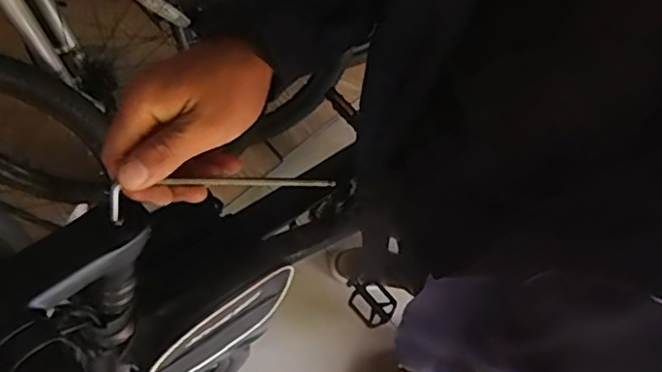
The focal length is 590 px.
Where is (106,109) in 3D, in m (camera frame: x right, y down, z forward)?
(-0.425, -0.144, 1.111)

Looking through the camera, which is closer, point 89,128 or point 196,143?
point 196,143

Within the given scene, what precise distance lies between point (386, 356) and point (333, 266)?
256 millimetres

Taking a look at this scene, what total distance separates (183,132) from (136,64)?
878 mm

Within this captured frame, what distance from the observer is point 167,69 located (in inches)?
15.29

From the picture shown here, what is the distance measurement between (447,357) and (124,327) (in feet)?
1.02

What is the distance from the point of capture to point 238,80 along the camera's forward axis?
38.0cm

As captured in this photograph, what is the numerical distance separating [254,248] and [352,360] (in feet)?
2.88

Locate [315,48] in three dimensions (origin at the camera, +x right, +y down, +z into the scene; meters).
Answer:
(-0.011, -0.097, 0.417)

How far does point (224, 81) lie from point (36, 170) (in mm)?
983

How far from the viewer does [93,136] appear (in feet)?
3.44

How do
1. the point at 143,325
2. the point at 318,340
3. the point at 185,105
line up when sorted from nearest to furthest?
the point at 185,105 < the point at 143,325 < the point at 318,340

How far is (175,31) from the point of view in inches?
45.27

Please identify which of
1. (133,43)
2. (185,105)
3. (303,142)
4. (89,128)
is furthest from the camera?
(133,43)

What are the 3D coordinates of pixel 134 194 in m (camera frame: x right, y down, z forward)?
(-0.128, 0.005, 0.383)

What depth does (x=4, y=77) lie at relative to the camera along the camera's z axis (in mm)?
928

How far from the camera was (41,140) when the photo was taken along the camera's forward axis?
1151mm

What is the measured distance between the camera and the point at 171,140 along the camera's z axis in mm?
375

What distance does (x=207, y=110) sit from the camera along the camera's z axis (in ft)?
1.23

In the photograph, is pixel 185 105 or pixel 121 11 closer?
pixel 185 105

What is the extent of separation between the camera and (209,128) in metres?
0.38

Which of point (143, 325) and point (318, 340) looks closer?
point (143, 325)

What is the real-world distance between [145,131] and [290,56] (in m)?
0.11
